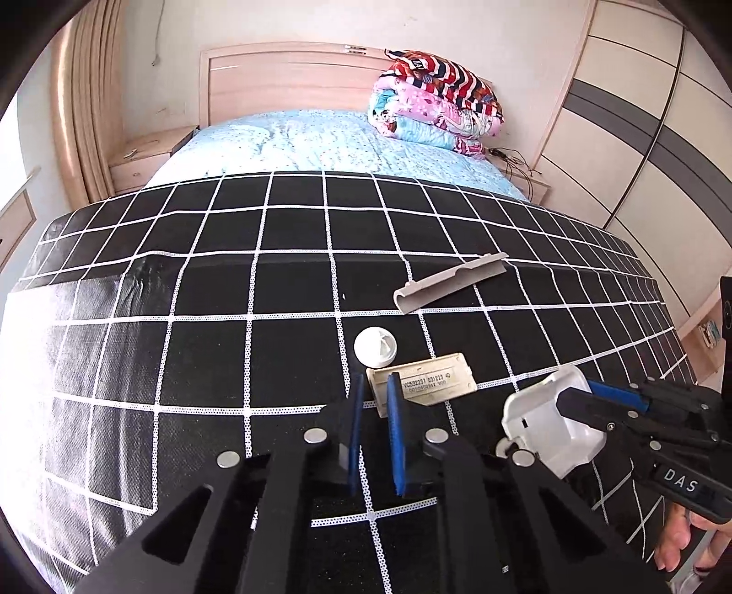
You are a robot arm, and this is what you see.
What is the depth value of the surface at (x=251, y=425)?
About 10.7 centimeters.
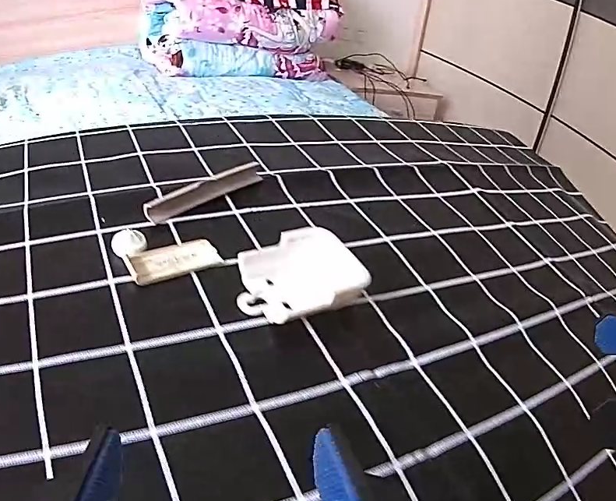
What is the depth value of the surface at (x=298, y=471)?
About 18.6 centimeters.
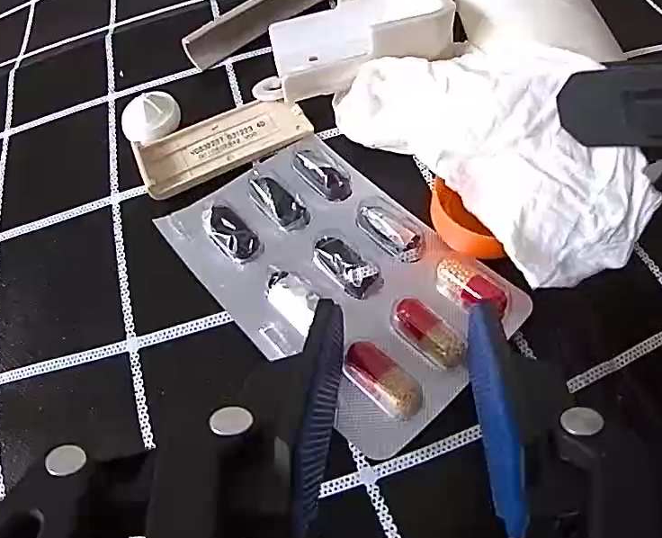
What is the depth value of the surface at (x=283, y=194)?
About 15.9 centimeters.
